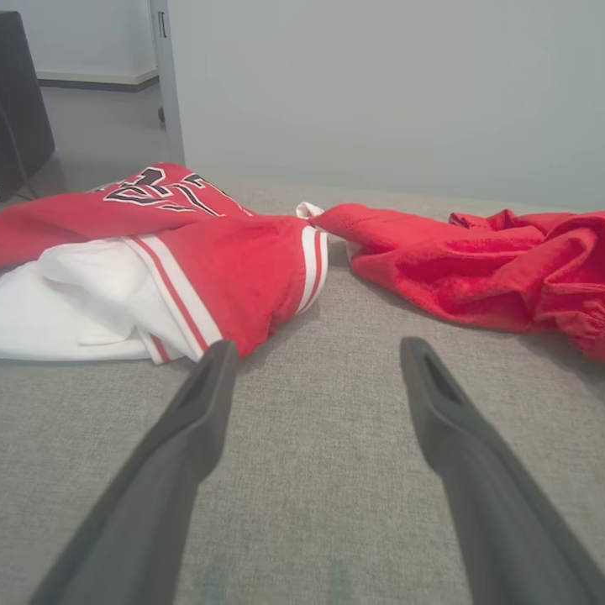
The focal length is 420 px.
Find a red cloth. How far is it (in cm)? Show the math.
Location: (566, 271)
Endpoints: (586, 353), (588, 213)
Size in the image = √((588 − 586)² + (353 − 213)²) = 140 px
Actual size ≈ 8.3 cm
Distance from the camera = focal length × actual size / size in the image = 420 × 8.3 / 140 = 24.9 cm
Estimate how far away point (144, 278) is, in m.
0.237
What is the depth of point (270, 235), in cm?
24.9
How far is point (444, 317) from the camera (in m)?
0.266
